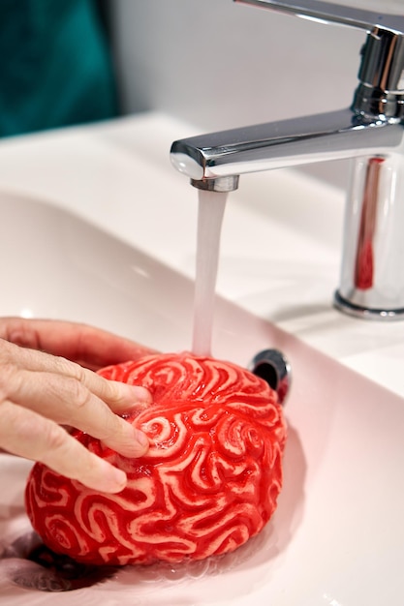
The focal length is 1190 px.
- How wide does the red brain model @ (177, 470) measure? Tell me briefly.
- My estimate is 13.5 centimeters.
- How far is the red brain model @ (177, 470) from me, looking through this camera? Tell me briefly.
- The camera is 58.8 centimeters from the red brain model @ (177, 470).
